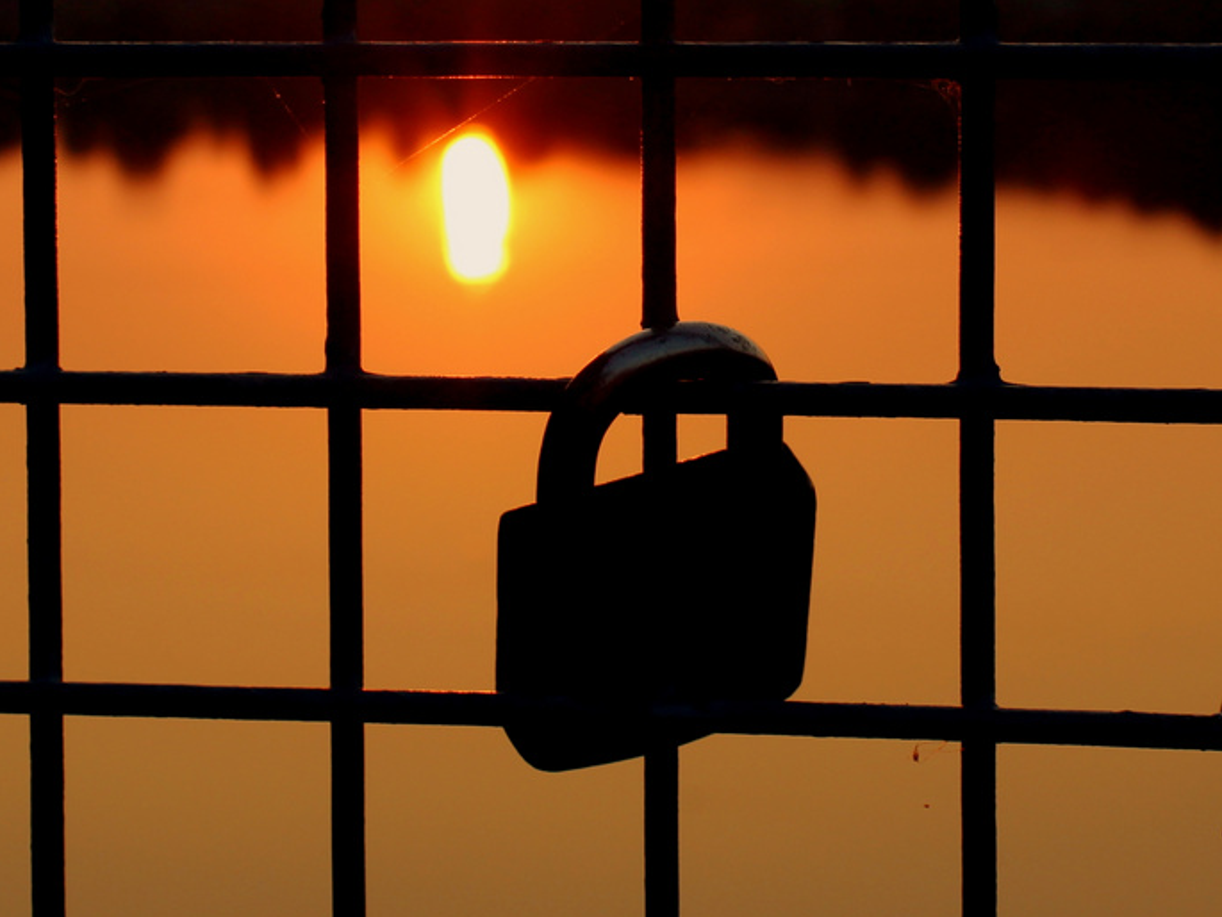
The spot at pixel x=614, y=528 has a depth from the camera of 11.7 inches.
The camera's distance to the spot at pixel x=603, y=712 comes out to 11.7 inches.
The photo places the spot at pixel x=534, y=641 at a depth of 11.6 inches.
